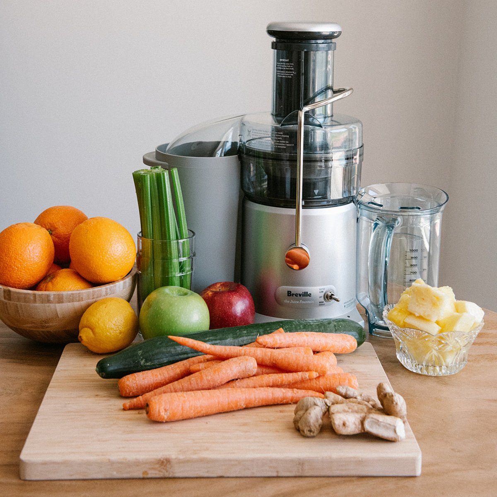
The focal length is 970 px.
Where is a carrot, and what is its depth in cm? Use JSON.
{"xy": [218, 401], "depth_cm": 104.2}
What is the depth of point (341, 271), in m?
1.28
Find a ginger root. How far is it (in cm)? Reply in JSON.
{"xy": [353, 413], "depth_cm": 99.9}
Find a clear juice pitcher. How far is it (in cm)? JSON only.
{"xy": [395, 244], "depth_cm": 128.3}
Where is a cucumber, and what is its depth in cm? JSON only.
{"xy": [221, 336], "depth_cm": 114.8}
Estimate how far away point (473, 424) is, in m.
1.06
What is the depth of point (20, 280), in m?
1.17
